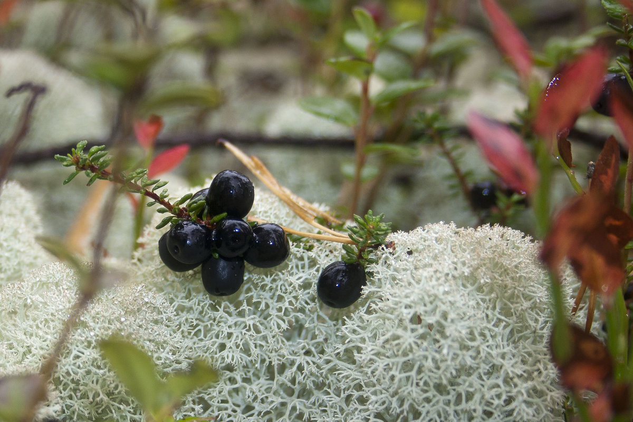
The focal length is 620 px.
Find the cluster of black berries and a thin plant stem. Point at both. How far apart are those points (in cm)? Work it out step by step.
Cluster of black berries: pixel (224, 237), depth: about 10.3 cm
Thin plant stem: pixel (360, 145), depth: about 14.3 cm
Gap in the image plane: about 3.2 cm
Depth gap = 14.3 - 10.3 = 4.0 cm
Total distance = sqrt(gap in the image plane^2 + depth gap^2) = sqrt(3.2^2 + 4.0^2) = 5.1 cm
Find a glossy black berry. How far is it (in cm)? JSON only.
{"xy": [341, 284], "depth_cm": 10.5}
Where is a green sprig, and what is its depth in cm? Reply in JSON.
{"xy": [366, 238], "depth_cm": 10.5}
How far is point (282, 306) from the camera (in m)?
0.109
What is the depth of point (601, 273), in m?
0.085
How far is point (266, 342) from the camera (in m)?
0.110
